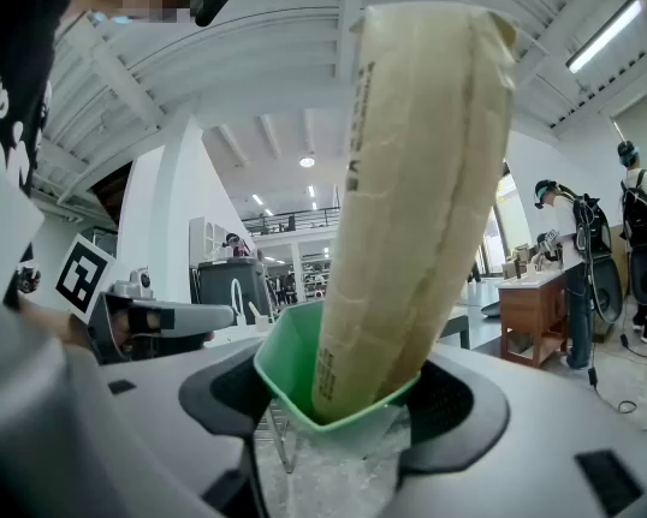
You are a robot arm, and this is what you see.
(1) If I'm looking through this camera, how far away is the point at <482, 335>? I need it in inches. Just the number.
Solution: 48.7
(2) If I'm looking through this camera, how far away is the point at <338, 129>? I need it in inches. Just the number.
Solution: 220.6
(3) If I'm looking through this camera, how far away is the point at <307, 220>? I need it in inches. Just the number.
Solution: 296.3
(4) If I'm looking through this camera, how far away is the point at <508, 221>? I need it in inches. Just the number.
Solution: 119.9
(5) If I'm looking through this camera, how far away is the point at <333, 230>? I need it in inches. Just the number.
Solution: 275.2
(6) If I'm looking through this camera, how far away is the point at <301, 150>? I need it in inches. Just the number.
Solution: 253.5
